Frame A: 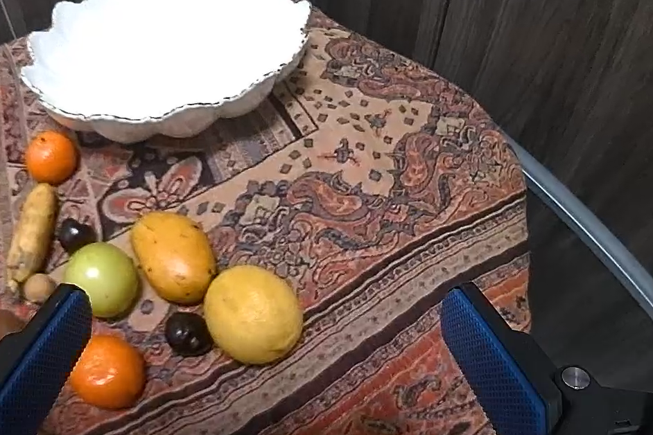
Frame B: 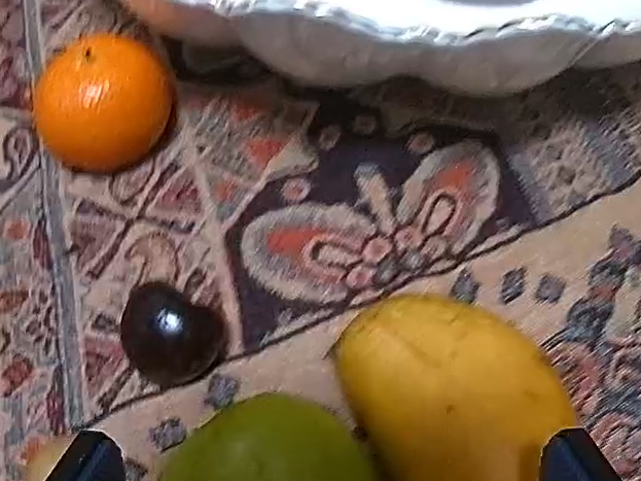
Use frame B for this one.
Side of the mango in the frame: right.
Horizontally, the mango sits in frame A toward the left.
